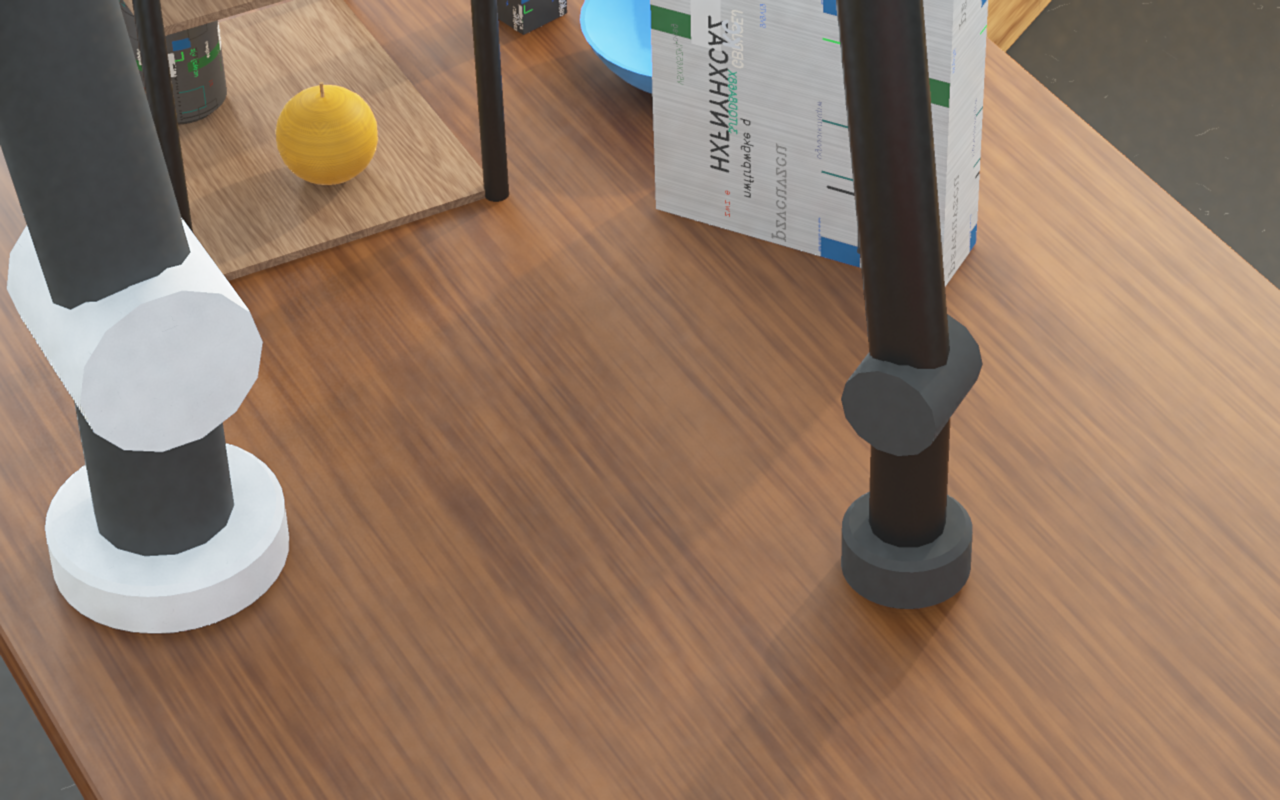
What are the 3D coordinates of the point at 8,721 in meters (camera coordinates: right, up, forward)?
(-0.547, -0.278, 2.869)

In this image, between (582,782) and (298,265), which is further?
(298,265)

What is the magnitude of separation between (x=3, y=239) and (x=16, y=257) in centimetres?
34.4

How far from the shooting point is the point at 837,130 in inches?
77.38

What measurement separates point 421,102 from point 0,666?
38.20 inches

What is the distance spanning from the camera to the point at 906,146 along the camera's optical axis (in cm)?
162.0

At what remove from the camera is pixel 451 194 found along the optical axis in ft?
6.831

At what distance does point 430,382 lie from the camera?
195.0 cm

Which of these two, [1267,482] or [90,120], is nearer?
[90,120]

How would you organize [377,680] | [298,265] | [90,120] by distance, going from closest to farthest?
[90,120], [377,680], [298,265]

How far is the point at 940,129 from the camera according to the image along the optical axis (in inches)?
75.91

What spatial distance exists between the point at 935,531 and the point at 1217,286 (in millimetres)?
323

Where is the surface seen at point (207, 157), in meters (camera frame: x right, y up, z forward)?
(-0.277, 0.155, 2.119)

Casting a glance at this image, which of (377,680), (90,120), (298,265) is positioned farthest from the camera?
(298,265)

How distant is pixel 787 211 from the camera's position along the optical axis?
2023mm

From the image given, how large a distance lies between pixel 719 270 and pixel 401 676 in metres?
0.388

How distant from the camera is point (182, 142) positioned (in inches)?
83.96

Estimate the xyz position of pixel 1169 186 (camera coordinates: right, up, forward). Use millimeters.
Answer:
(546, 220, 3416)

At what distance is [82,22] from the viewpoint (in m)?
1.567

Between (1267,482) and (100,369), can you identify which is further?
(1267,482)

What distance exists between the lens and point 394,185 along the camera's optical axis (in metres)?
2.091

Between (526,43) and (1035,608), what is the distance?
24.63 inches

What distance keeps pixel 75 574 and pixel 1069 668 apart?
534mm
